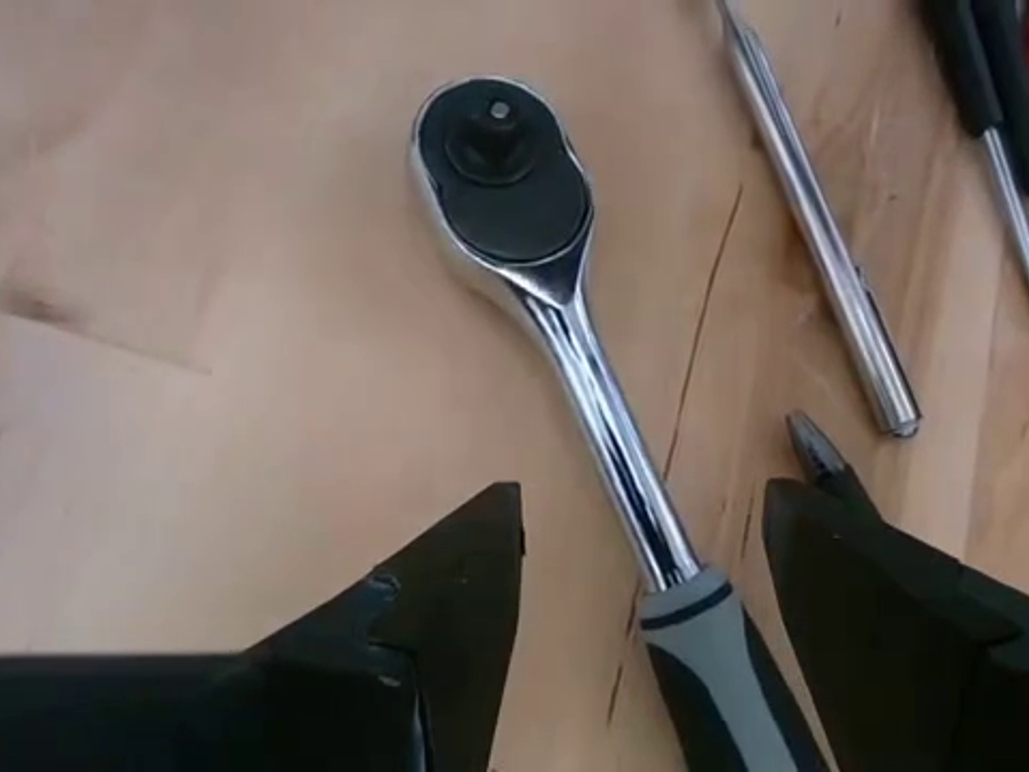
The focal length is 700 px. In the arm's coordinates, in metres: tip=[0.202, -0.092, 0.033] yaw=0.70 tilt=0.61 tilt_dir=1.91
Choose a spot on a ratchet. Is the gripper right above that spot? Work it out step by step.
Ratchet: pixel (554, 322)
Where the gripper would land: (576, 523)
Offset right in the image ~ -0.008 m
Offset up in the image ~ 0.041 m
Image right, in the arm's axes = (cos(yaw), sin(yaw)) = (cos(0.70), sin(0.70)) = (0.765, 0.644)
Image up, in the arm's axes = (-sin(yaw), cos(yaw)) = (-0.644, 0.765)
Move = offset right * image right + offset up * image up = -0.008 * (0.765, 0.644) + 0.041 * (-0.644, 0.765) = (-0.033, 0.026) m
New position = tip + move = (0.202, -0.092) + (-0.033, 0.026) = (0.169, -0.066) m
Distance to move = sqrt((-0.033)**2 + 0.026**2) = 0.042 m
Lined up (within 0.02 m)? 0.042 >= 0.02, so no
